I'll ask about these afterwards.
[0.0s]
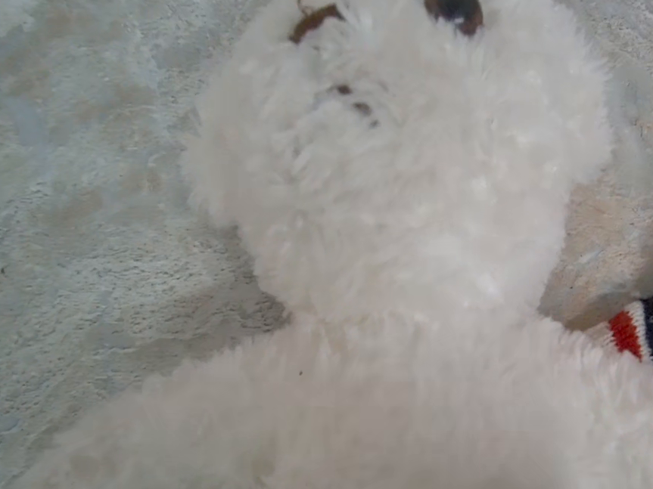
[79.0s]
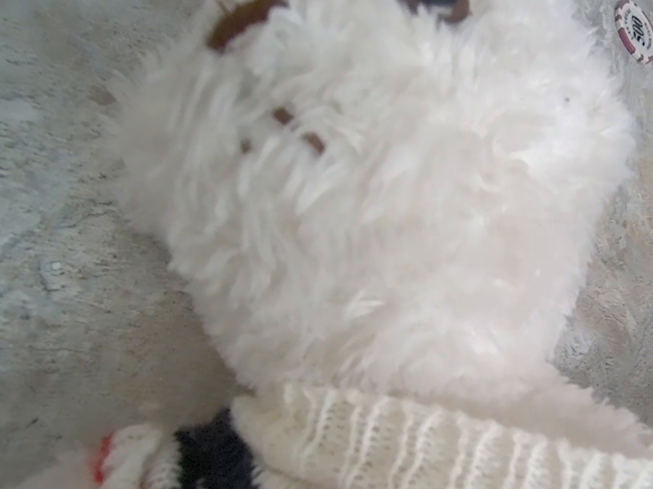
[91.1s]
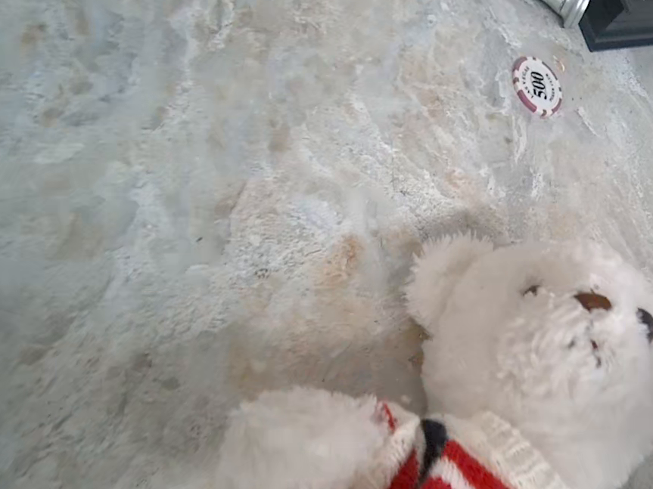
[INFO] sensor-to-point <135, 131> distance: 257 mm
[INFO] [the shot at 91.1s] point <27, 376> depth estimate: 213 mm
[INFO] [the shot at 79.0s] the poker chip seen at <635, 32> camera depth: 316 mm
